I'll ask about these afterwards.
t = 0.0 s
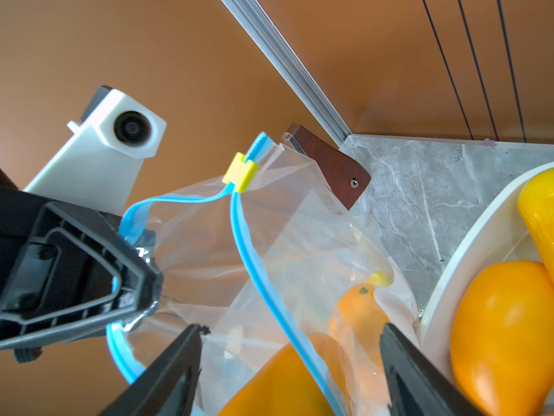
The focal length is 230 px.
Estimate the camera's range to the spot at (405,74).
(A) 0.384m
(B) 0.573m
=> (A) 0.384m
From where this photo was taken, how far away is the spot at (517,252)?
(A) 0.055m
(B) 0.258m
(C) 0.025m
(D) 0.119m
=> (B) 0.258m
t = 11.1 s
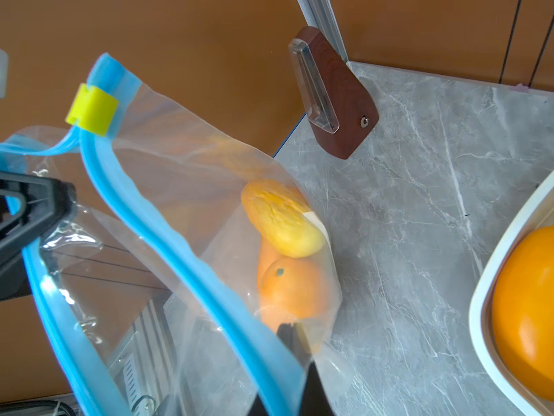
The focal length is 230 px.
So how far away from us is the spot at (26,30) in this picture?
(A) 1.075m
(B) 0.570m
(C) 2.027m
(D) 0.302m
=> (D) 0.302m
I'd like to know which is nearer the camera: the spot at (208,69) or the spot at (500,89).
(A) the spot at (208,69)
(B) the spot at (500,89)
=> (B) the spot at (500,89)
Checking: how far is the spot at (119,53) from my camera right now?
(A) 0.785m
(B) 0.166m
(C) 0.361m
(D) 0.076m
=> (C) 0.361m
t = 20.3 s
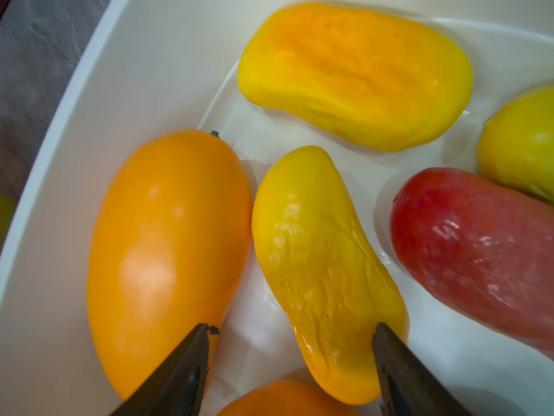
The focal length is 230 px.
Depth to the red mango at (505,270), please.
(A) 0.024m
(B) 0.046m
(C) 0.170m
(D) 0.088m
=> (D) 0.088m
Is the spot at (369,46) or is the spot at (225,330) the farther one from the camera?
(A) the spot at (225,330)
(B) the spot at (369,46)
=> (A) the spot at (225,330)
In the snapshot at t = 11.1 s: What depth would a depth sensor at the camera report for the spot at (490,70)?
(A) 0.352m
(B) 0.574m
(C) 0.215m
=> (A) 0.352m
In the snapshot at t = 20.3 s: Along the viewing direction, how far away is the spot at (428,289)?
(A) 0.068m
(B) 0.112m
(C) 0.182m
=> (B) 0.112m
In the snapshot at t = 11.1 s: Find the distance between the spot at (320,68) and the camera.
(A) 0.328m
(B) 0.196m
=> (A) 0.328m
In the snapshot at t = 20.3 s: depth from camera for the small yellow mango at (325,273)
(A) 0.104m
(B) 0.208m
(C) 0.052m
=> (A) 0.104m
